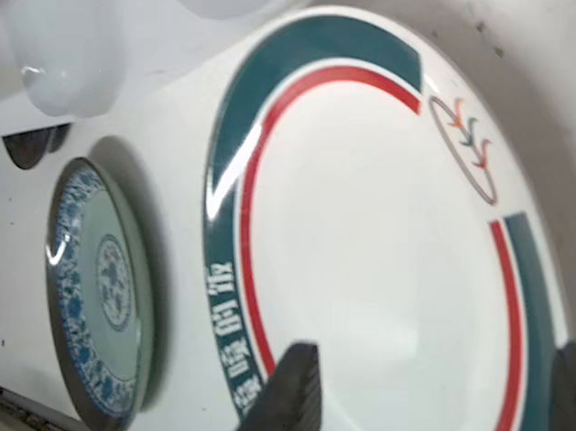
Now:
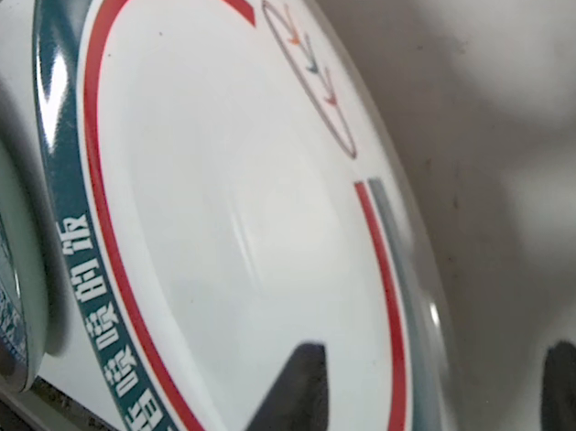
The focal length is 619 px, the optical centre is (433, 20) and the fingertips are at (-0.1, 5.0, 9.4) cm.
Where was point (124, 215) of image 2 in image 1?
[264, 264]
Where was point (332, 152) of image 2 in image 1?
[473, 201]
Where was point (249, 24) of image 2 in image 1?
[413, 112]
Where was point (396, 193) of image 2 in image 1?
[537, 224]
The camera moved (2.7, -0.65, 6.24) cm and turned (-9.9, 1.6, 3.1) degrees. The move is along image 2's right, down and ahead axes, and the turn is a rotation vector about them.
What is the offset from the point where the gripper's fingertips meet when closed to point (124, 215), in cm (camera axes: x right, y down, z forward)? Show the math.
Match in image 1: (264, 264)
Lens distortion: small
With the camera's turn undone = (264, 264) rotated by (9.9, -1.6, -3.1) degrees = (265, 157)
Shift in x = 265 - 124 = 141 px
Pixels from centre = 265 - 433 = -168 px
Depth = (focal length * move right - pixels from centre * move ahead) / shift = (619 * 2.7 - (-168) * 6.24) / 141 = (1671.3 - (-1048.32)) / 141 = 2719.62 / 141 = 19.3 cm
Right of the camera ~ -9.7 cm
Down from the camera ~ 5.7 cm
From the fingertips = (right, down, depth) - fingertips = (-9.7, 5.7, 19.3) - (-0.1, 5.0, 9.4) = (-9.6, 0.7, 9.9) cm
Between the fingers? no
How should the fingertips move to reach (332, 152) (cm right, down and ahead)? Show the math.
Match in image 1: (473, 201)
Lens distortion: small
With the camera's turn undone = (473, 201) rotated by (9.9, -1.6, -3.1) degrees = (461, 87)
Shift in x = 461 - 332 = 129 px
Pixels from centre = 461 - 433 = 28 px
Depth = (focal length * move right - pixels from centre * move ahead) / shift = (619 * 2.7 - 28 * 6.24) / 129 = (1671.3 - 174.72) / 129 = 1496.58 / 129 = 11.6 cm
Right of the camera ~ -1.9 cm
Down from the camera ~ 2.3 cm
From the fingertips = (right, down, depth) - fingertips = (-1.9, 2.3, 11.6) - (-0.1, 5.0, 9.4) = (-1.8, -2.7, 2.2) cm
Between the fingers? no
